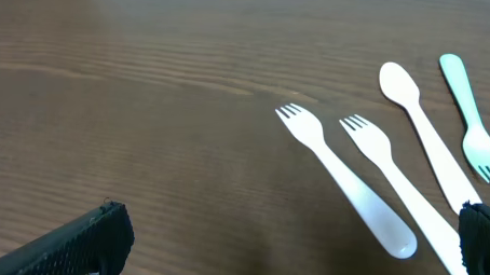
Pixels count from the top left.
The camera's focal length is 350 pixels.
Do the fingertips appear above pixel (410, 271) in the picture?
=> yes
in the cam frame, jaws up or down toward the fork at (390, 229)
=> down
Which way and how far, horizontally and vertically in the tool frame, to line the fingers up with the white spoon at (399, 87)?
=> right by 10.4 centimeters, then down by 6.4 centimeters
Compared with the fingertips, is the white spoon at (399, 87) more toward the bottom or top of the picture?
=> top
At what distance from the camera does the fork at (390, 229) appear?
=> 23.5 centimeters
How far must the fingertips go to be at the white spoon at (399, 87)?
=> 26.0 centimeters
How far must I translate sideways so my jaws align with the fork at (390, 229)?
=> right by 6.8 centimeters
